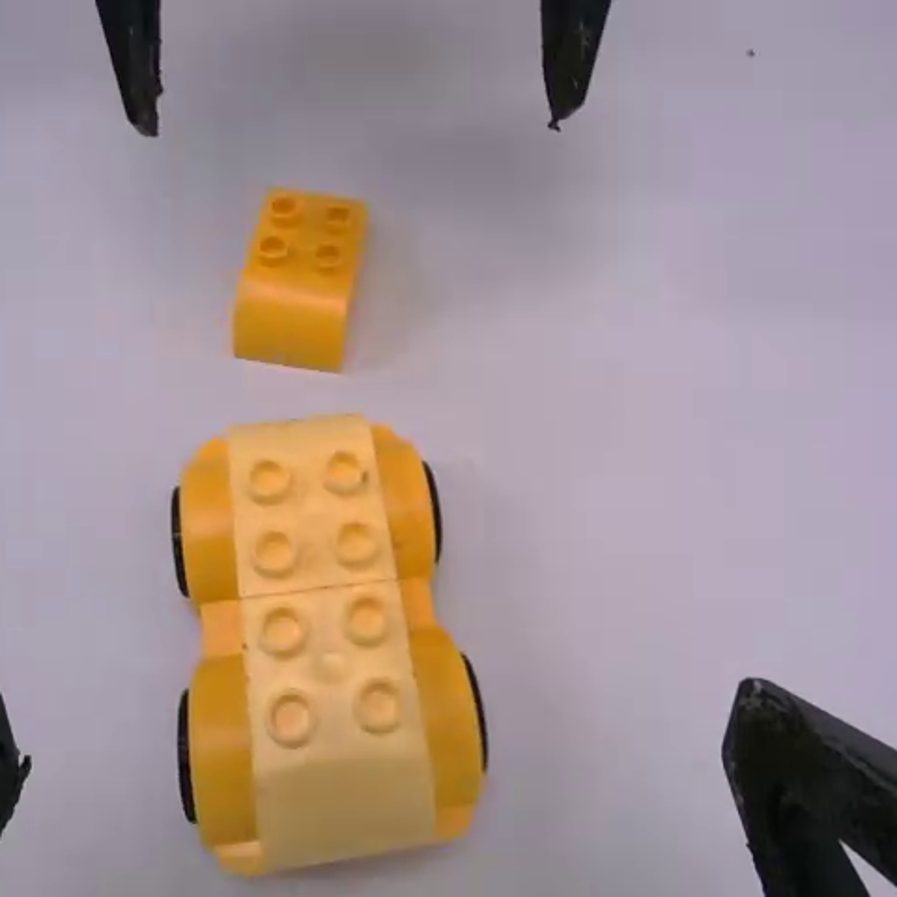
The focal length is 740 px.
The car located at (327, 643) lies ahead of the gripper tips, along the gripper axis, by 4.1 centimeters.
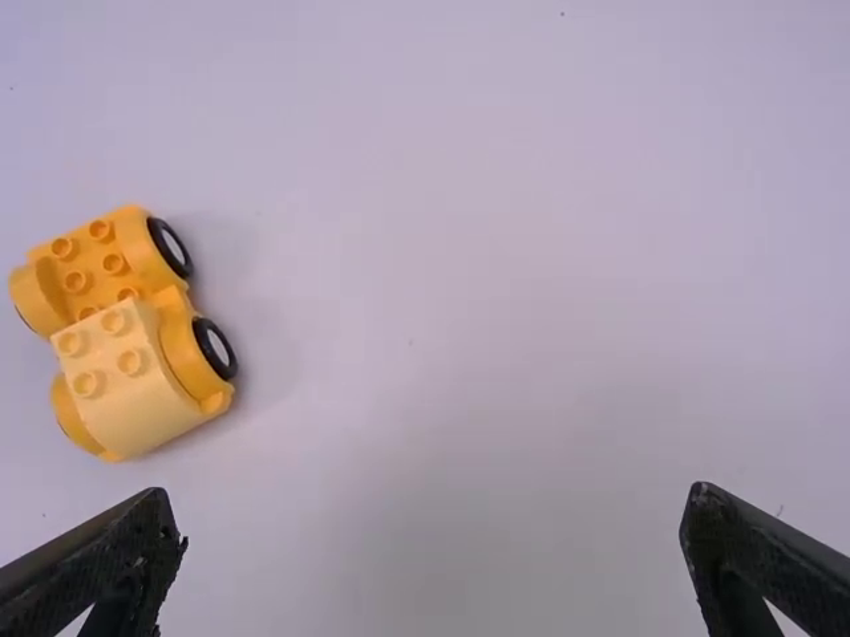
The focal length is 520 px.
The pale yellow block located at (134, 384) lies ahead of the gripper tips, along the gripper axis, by 8.0 centimeters.
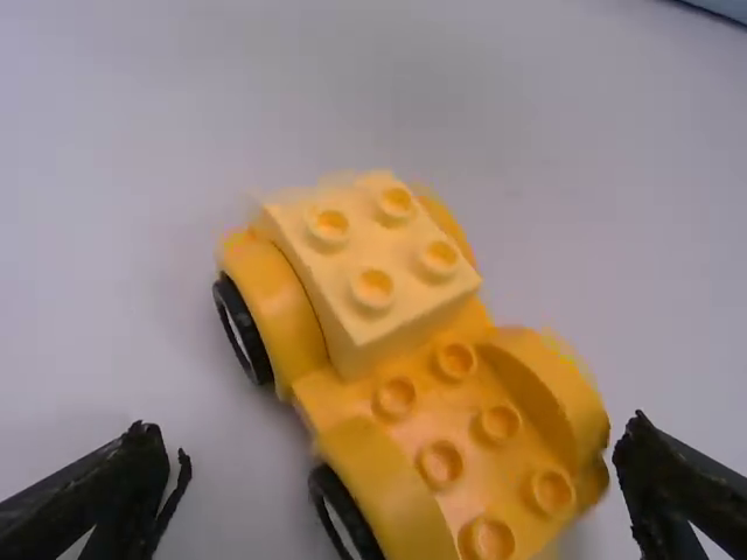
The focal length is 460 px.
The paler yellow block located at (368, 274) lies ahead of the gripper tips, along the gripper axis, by 1.3 centimeters.
